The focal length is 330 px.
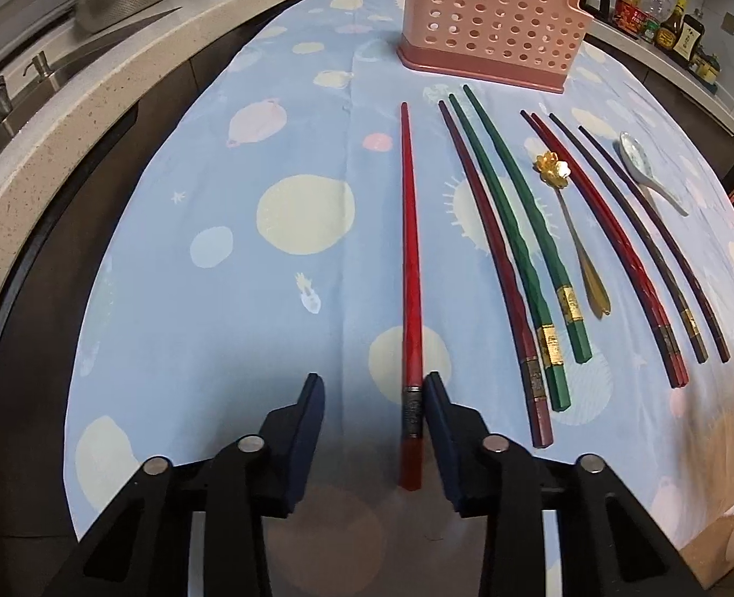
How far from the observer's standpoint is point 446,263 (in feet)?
0.509

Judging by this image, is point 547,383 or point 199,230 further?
point 199,230

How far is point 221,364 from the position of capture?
12.9cm

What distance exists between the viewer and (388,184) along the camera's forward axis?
177 mm

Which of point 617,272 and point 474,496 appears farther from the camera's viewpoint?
point 617,272

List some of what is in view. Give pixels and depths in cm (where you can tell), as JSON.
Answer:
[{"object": "stone counter", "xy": [49, 122]}, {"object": "lone red chopstick", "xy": [407, 279], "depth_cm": 15.0}, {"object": "maroon chopstick", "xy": [505, 268], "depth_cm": 15.3}, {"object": "gold flower-headed spoon", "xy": [575, 230], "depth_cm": 17.1}]

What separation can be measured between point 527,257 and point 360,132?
13.0cm

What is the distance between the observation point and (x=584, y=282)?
0.506 feet

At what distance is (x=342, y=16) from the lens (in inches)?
12.98

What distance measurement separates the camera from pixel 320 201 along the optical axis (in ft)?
0.554

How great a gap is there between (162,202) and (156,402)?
0.397 feet

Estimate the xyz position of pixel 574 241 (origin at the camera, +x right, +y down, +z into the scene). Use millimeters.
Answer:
(123, -34, 167)

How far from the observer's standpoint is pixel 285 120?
0.662 ft

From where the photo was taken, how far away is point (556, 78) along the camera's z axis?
0.828 ft

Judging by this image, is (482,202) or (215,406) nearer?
(215,406)

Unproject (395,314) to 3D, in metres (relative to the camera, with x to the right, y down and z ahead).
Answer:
(0.012, 0.007, 0.142)

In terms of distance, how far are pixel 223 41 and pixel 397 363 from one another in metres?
0.419

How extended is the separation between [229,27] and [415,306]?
40.3 cm
